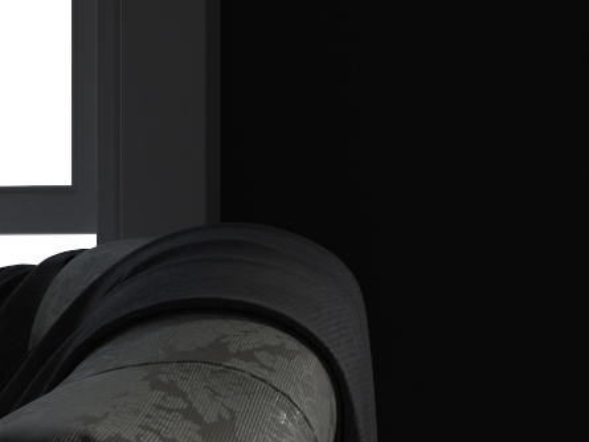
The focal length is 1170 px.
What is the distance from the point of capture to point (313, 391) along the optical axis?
1.07 metres

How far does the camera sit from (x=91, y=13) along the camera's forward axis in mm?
2565

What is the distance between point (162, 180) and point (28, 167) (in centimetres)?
35

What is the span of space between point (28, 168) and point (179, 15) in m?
0.48

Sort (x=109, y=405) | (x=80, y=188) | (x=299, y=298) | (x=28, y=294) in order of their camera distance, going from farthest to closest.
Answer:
(x=80, y=188)
(x=28, y=294)
(x=299, y=298)
(x=109, y=405)

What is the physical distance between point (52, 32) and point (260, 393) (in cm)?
176

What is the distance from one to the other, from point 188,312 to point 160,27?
1375 millimetres

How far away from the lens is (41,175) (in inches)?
102

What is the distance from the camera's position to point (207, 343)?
3.56 feet

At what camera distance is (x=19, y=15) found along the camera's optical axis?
8.60ft

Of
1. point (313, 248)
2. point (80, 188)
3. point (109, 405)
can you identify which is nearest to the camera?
point (109, 405)

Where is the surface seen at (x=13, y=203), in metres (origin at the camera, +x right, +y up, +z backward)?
(-0.60, 0.04, -2.57)

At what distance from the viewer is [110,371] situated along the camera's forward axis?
3.44 feet

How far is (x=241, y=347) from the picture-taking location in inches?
42.5

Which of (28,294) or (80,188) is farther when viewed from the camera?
(80,188)

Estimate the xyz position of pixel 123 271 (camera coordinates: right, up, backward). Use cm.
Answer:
(-22, -7, -150)

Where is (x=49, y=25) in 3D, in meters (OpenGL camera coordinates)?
(-0.53, 0.42, -2.61)

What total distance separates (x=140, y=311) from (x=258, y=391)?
0.23m

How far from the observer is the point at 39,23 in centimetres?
261

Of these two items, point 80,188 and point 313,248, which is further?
point 80,188

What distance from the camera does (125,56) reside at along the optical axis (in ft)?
8.07

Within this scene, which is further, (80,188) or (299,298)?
(80,188)

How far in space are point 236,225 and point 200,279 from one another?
0.89 ft
